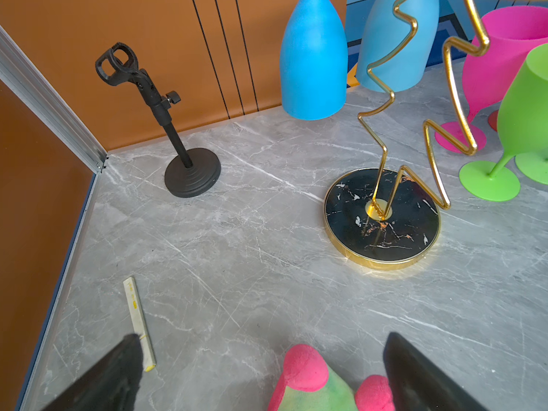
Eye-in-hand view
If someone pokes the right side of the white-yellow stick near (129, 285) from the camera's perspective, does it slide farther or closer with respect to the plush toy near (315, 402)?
farther

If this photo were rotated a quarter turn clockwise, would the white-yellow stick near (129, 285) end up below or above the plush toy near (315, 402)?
above

